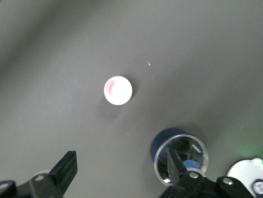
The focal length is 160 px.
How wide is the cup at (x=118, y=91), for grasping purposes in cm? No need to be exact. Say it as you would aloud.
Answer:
nine centimetres
